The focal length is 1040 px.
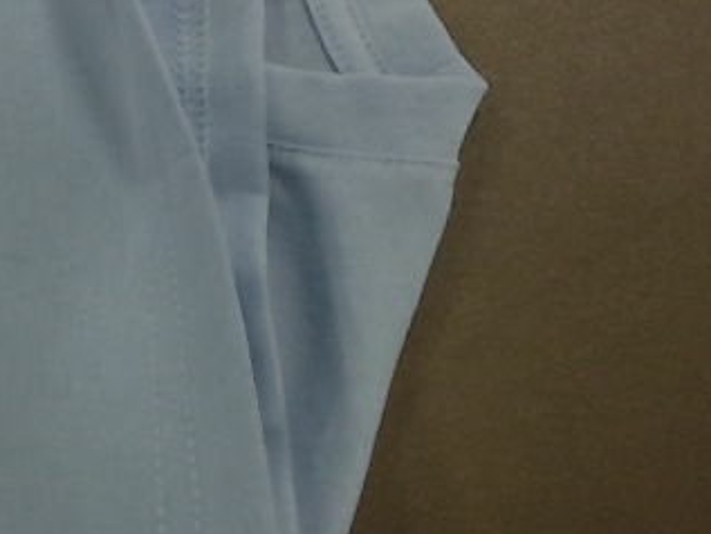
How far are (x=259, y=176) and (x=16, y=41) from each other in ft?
0.202

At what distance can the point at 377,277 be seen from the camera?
0.666ft

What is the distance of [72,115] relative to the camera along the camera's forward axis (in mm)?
209

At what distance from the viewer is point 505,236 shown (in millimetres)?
209

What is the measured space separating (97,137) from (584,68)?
0.334 ft

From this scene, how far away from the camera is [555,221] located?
0.689ft

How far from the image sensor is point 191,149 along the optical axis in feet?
0.681

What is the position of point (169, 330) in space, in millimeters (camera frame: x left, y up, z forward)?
(35, -12, 196)

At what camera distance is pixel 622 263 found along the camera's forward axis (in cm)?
20.8

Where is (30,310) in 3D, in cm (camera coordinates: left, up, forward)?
(6.3, -0.9, 19.7)

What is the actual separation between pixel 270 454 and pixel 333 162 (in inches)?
2.31

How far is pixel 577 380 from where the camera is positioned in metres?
0.201

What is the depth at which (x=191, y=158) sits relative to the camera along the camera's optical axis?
207 millimetres

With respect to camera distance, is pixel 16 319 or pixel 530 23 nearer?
pixel 16 319

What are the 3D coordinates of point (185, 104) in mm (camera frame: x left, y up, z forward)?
(35, 34, 211)

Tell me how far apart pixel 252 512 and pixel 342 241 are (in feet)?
0.177

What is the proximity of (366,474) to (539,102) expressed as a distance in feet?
0.273

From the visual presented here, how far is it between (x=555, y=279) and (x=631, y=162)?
1.16 inches

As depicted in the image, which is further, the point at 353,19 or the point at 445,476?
the point at 353,19

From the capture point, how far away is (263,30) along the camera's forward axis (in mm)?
218

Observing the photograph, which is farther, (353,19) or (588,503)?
(353,19)
